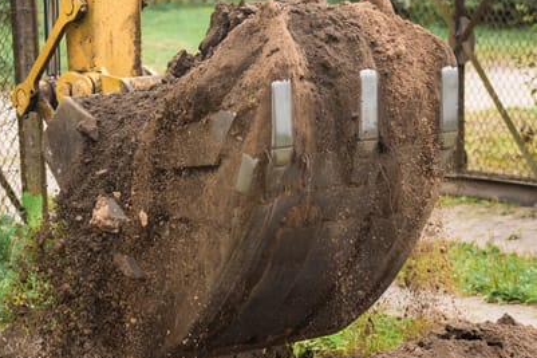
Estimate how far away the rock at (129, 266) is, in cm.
958.6
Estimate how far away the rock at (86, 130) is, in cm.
983.6
